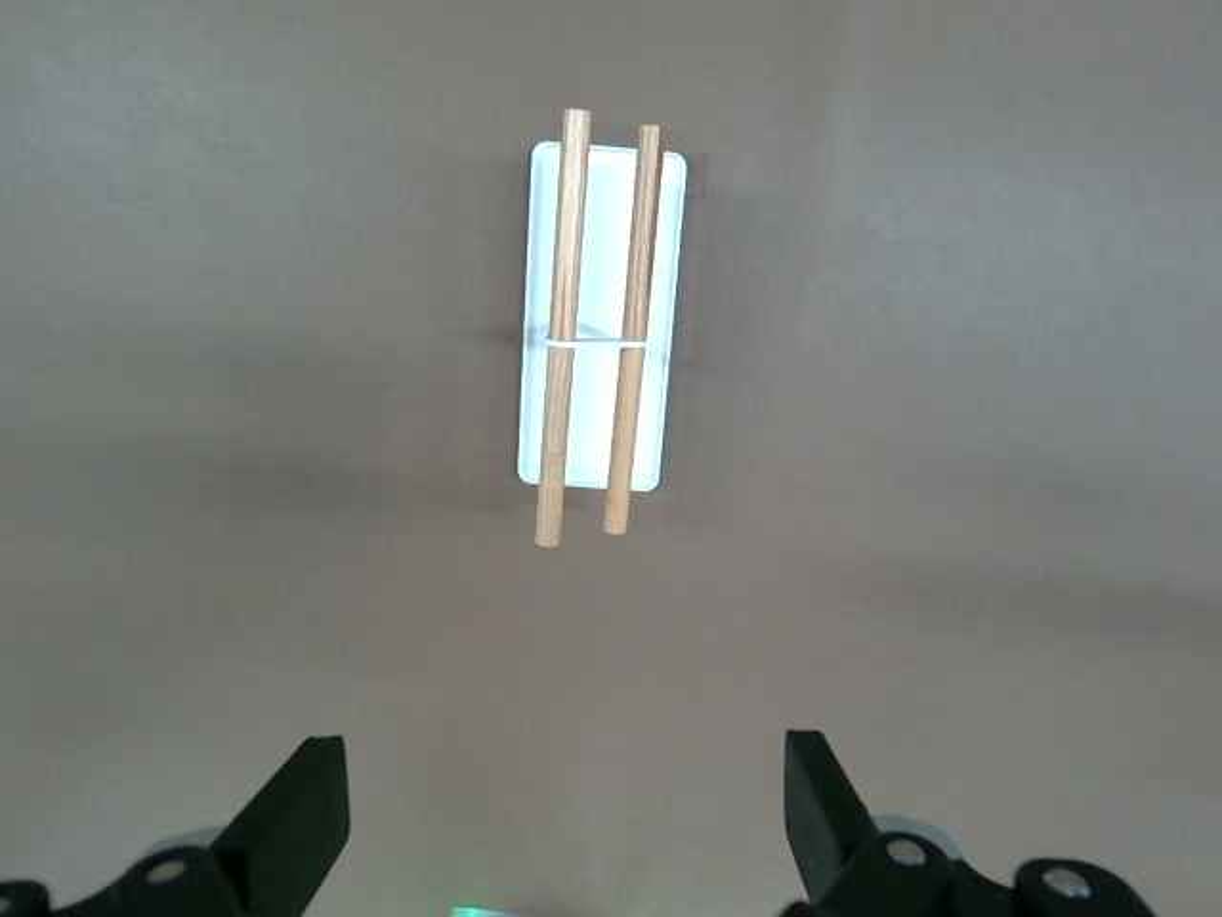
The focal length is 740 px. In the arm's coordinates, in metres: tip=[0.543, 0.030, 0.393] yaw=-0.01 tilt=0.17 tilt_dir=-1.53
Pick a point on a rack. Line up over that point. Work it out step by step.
Rack: at (598, 409)
Where the gripper would land: (596, 423)
Offset right in the image: about 0.002 m
Offset up in the image: about 0.010 m
Image right, in the arm's axes = (cos(yaw), sin(yaw)) = (cos(-0.01), sin(-0.01)) = (1.000, -0.010)
Image up, in the arm's axes = (-sin(yaw), cos(yaw)) = (0.010, 1.000)
Move = offset right * image right + offset up * image up = 0.002 * (1.000, -0.010) + 0.010 * (0.010, 1.000) = (0.002, 0.010) m
New position = tip + move = (0.543, 0.030) + (0.002, 0.010) = (0.545, 0.040) m
Length of the move = sqrt(0.002^2 + 0.010^2) = 0.010 m
Lined up before moving (within 0.02 m)? 0.010 < 0.02, so yes
